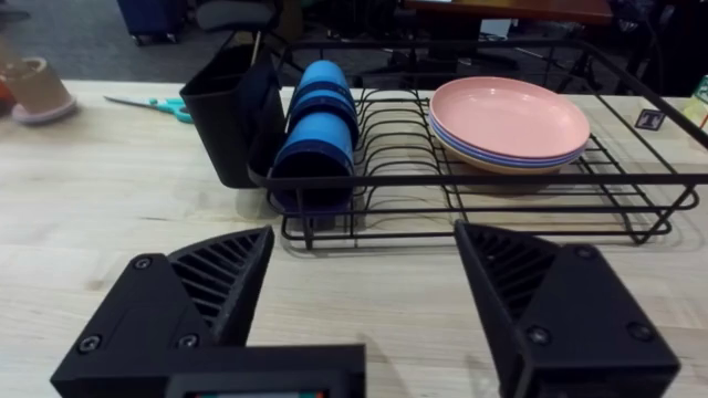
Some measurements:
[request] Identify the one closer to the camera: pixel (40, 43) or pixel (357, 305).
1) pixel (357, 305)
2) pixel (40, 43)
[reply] 1
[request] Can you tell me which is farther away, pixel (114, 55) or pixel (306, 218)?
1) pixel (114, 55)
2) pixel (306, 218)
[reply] 1
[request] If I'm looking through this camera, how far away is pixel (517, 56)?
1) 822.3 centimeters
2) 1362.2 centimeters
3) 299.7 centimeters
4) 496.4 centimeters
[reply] 3
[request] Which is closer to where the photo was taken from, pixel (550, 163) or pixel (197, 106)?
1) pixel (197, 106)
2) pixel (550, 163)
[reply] 1
